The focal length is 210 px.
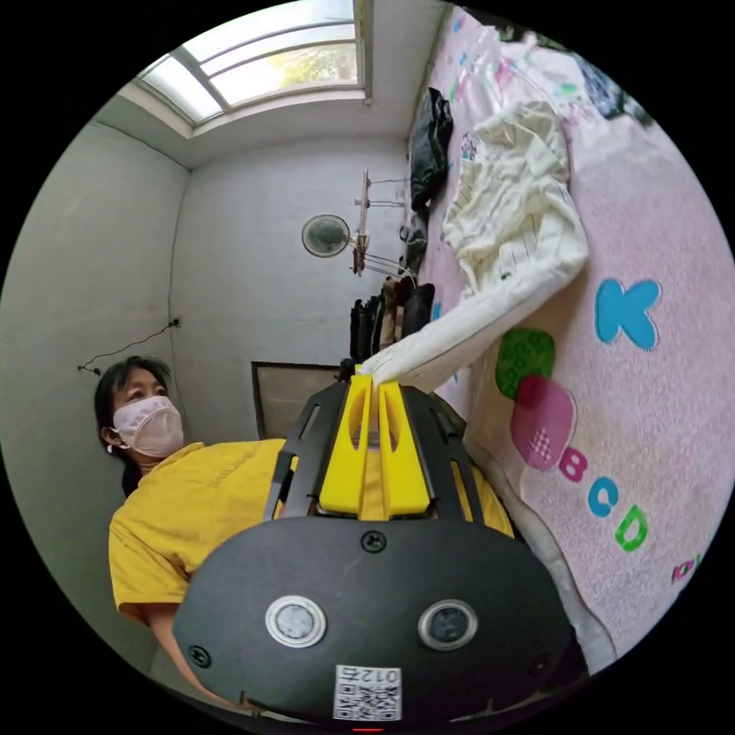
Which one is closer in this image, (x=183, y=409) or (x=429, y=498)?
(x=429, y=498)

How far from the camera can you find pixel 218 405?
7.155ft

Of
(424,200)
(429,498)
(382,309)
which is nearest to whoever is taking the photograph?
(429,498)

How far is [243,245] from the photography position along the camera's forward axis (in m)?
1.643

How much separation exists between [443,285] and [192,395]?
2.897 meters

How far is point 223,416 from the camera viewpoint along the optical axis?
222.9 cm

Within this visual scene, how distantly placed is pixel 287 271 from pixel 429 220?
135.7cm

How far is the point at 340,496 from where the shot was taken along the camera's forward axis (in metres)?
0.060

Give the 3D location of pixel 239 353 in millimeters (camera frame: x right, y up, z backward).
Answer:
(-1349, 239, -1984)

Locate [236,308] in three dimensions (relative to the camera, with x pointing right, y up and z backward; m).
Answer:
(-1.308, 0.671, -1.828)

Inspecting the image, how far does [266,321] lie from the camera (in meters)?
1.889

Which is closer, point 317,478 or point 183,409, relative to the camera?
point 317,478

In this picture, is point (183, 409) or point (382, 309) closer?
point (382, 309)

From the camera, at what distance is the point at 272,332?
6.317 feet

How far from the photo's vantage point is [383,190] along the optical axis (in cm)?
157.3

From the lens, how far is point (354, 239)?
1.081 m

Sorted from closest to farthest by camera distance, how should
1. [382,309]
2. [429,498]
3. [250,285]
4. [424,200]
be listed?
1. [429,498]
2. [424,200]
3. [382,309]
4. [250,285]

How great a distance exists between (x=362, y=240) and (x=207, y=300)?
1.802 metres

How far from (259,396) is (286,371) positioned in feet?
1.553

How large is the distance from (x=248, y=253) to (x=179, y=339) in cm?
130.4

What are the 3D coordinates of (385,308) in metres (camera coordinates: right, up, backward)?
(0.104, 0.446, -1.380)

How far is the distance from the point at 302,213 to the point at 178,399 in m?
2.630

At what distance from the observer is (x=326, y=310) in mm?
1873
